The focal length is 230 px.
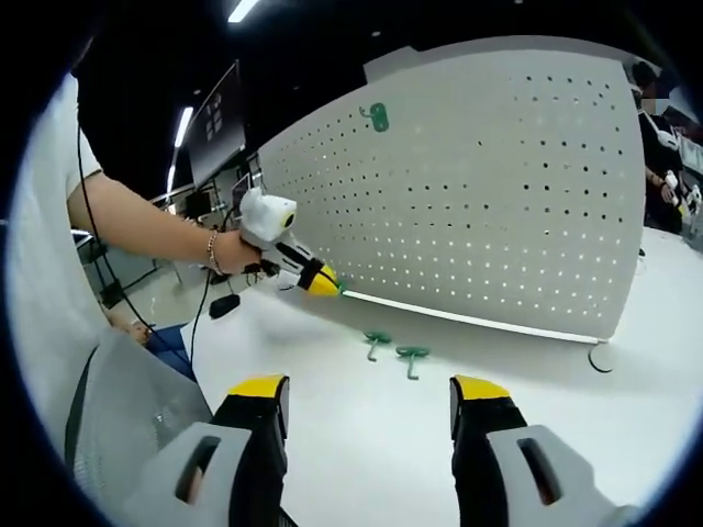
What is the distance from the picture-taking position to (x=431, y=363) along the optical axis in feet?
0.917

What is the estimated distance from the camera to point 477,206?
25.5cm

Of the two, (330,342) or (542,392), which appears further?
(330,342)

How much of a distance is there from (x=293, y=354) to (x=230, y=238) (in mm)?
210

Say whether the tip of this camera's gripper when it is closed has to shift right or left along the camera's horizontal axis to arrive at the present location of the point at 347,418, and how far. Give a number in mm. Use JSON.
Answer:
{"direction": "left", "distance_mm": 31}

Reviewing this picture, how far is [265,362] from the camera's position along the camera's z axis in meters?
0.337

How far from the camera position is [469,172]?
242mm

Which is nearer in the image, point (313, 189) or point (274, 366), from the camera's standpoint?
point (274, 366)

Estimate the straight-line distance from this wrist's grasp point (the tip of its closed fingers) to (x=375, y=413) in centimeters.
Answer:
14.7

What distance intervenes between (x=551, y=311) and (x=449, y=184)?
0.724 feet

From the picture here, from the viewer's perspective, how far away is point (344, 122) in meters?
0.312

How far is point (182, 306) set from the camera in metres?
2.572

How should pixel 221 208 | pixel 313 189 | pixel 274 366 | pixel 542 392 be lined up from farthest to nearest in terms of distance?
pixel 221 208
pixel 313 189
pixel 274 366
pixel 542 392

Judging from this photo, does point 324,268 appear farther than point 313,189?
No

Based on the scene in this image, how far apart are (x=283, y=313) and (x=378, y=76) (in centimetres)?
306.0

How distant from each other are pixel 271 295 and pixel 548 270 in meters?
0.590

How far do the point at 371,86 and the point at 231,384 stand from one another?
500mm

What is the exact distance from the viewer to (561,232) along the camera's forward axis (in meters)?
0.194

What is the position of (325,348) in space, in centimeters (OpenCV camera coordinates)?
(-6.2, 12.4, 35.0)

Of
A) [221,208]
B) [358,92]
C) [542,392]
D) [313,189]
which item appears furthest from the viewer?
[221,208]

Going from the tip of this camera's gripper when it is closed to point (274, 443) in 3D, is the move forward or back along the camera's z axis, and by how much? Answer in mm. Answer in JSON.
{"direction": "back", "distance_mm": 67}

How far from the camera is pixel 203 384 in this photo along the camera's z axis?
292mm

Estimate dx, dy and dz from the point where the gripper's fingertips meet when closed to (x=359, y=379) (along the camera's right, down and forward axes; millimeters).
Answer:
(-18, 87, 153)

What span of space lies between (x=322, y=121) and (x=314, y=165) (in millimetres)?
86

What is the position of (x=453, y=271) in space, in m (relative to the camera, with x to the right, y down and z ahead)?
(0.126, 0.002, 0.317)

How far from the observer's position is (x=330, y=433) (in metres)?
0.210

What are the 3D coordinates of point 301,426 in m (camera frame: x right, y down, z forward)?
(-0.075, 0.184, 0.221)
